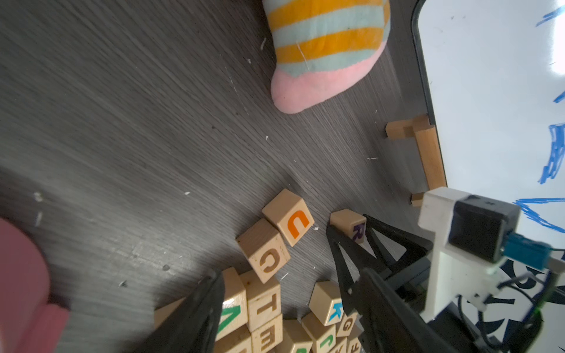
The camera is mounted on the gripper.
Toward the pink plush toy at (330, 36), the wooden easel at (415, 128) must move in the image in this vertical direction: up.
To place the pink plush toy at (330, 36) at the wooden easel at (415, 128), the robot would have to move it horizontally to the right in the image.
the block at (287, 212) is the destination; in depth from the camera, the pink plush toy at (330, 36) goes farther
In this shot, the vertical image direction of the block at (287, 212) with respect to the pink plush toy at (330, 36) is down.
